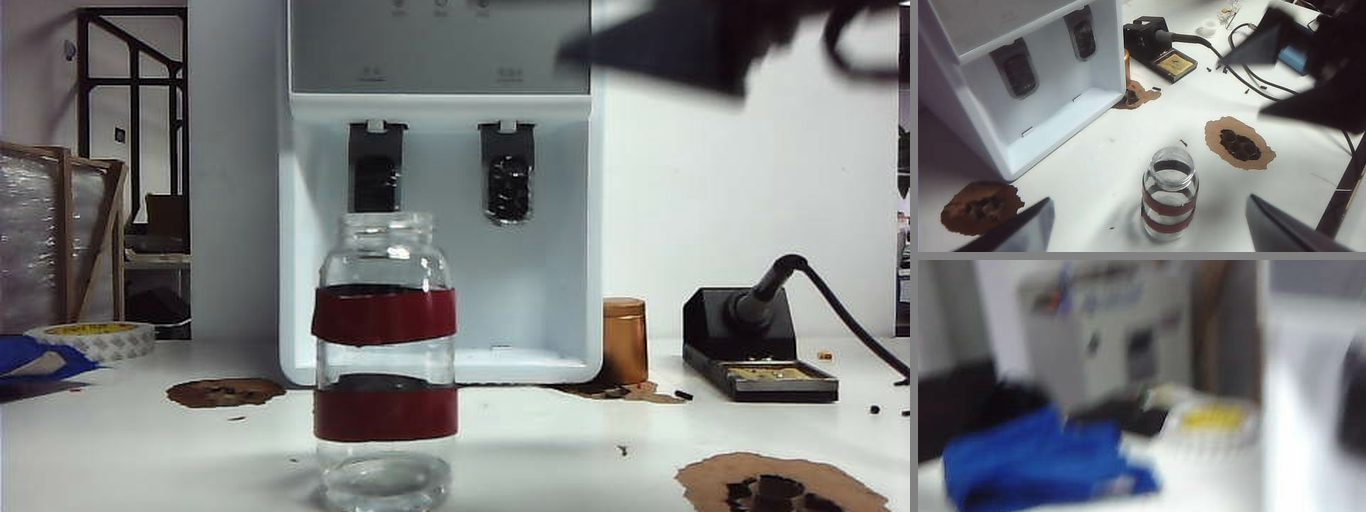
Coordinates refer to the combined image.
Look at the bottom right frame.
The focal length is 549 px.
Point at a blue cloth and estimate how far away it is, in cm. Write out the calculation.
Pixel: (1041, 465)
Opposite edges: (944, 476), (1120, 445)
Size in pixels = sqrt((1120 - 944)^2 + (476 - 445)^2) = 179 px
Actual size: about 19.3 cm
Distance from the camera = focal length * actual size / size in pixels = 549 * 19.3 / 179 = 59.2 cm
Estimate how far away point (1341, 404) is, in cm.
30.8
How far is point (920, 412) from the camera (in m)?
3.006
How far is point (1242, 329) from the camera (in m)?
1.862
